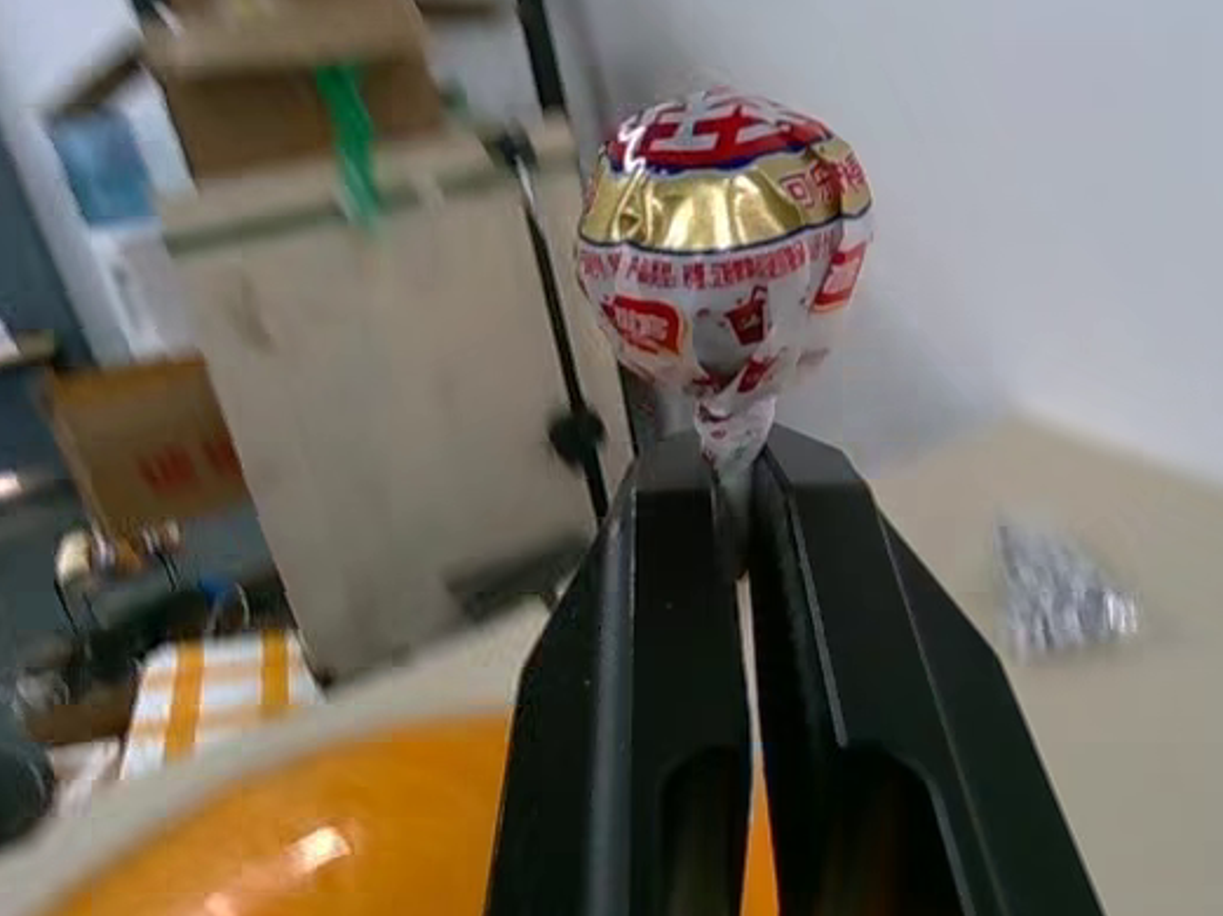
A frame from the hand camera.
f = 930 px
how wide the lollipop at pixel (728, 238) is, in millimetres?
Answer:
26 mm
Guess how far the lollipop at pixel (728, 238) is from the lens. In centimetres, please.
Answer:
7.4 cm
